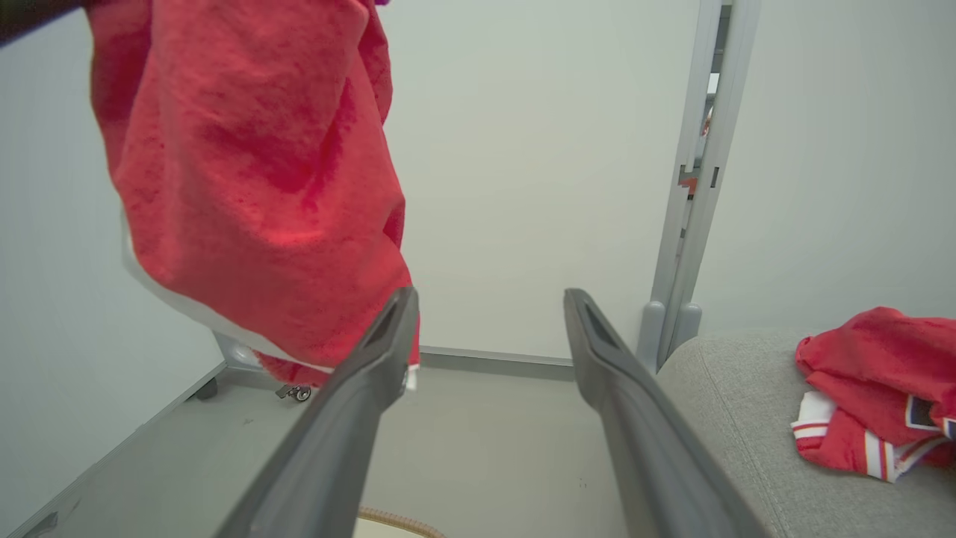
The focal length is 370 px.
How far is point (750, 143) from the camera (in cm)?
56.6
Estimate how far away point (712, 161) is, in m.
0.589
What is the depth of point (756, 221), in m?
0.609
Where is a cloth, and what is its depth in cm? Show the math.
Pixel: (874, 424)
Edges: (873, 309), (873, 476)
Apparent span = 476 - 309 = 167 px
True span ≈ 11.8 cm
Distance = focal length × true span / apparent span = 370 × 11.8 / 167 = 26.1 cm
